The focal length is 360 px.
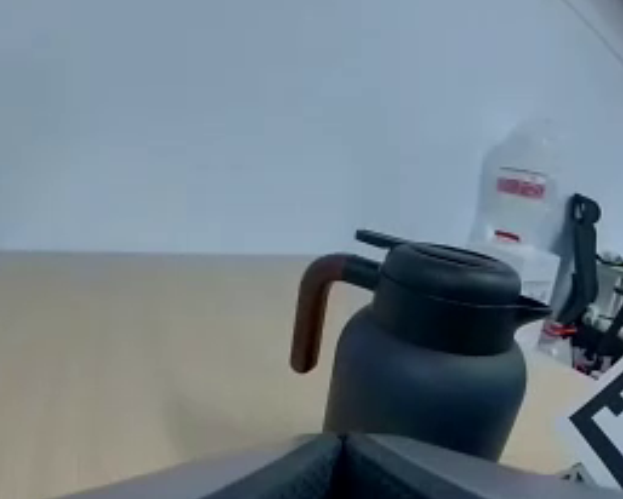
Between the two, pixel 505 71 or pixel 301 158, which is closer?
pixel 301 158

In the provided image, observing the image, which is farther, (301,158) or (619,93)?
(619,93)

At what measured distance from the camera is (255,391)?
1.441ft

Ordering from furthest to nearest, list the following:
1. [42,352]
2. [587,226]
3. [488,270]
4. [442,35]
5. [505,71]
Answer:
[587,226]
[505,71]
[442,35]
[42,352]
[488,270]

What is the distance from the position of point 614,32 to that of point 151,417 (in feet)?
9.746

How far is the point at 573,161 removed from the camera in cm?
174.9

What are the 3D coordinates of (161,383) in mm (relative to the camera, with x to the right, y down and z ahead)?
(-186, 165, 425)

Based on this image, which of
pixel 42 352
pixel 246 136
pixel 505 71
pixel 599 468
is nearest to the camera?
pixel 599 468

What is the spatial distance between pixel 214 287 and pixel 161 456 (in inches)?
19.20

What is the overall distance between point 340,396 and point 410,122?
46.68 inches

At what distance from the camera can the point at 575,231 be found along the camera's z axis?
1.808m

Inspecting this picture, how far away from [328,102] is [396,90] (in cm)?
26.8

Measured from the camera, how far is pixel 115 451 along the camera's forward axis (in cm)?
30.2

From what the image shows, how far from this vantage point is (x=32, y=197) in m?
0.809

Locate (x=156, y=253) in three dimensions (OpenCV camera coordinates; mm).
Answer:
(-425, 9, 977)

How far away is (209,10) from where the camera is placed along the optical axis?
0.886 meters

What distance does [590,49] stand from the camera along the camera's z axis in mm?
1631

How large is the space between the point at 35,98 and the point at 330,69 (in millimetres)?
819

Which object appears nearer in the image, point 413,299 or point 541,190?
point 413,299

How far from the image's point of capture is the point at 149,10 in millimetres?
823

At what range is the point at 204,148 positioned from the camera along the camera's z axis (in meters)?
0.973

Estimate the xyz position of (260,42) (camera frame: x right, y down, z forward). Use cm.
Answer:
(-15.0, -58.6, 96.3)

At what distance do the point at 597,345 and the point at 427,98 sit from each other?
5.621 feet
